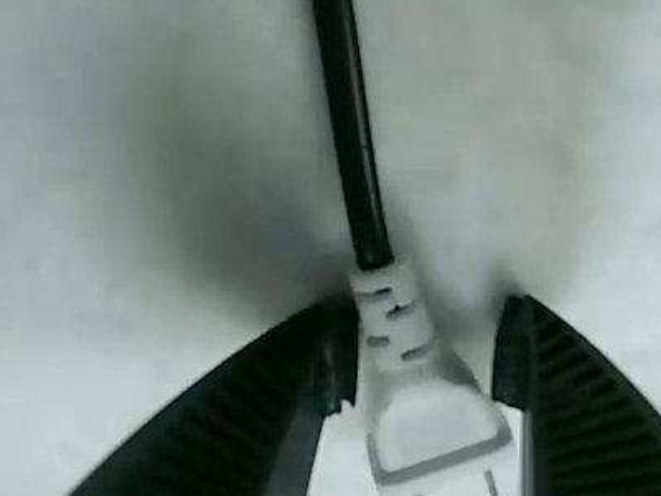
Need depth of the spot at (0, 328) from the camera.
approximately 12.2cm
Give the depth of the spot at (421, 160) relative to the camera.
approximately 11.9cm
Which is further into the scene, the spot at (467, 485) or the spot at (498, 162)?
the spot at (467, 485)
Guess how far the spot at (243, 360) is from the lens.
approximately 11.4cm
